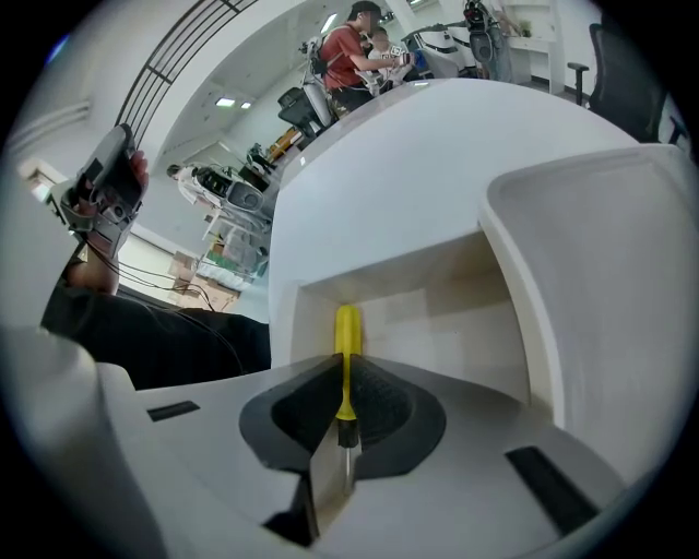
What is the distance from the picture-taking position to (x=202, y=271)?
62.20 inches

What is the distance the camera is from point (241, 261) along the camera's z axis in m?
1.780

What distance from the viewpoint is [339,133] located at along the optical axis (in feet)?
1.319

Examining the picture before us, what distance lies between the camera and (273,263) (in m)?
0.290

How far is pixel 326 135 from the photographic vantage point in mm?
468

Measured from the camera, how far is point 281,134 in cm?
511.1

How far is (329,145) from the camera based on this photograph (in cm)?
39.3

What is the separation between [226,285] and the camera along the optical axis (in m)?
1.801
